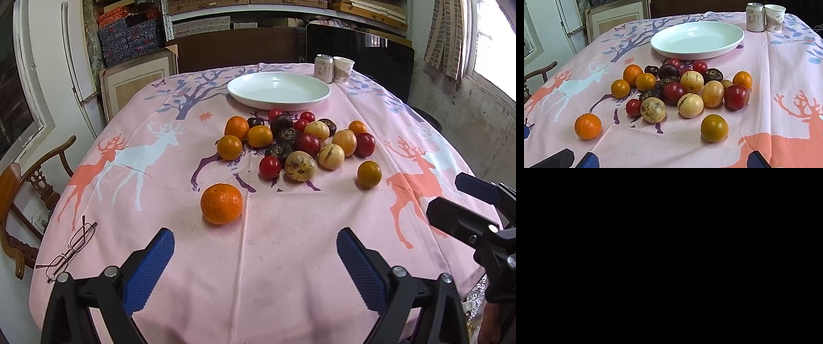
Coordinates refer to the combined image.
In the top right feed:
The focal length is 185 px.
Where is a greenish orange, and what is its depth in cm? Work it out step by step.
Pixel: (714, 128)
Edge pixels: (700, 128), (728, 128)
Apparent size = 728 - 700 = 28 px
Physical size: about 3.4 cm
Distance from the camera = focal length * physical size / apparent size = 185 * 3.4 / 28 = 22.5 cm
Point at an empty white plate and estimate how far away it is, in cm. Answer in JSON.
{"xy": [697, 40], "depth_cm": 47.4}
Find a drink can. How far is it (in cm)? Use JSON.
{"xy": [755, 16], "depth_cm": 45.7}
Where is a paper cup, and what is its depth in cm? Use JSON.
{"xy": [775, 18], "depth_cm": 43.4}
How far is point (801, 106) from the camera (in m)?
0.232
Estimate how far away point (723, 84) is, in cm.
28.7
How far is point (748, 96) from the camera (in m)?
0.250
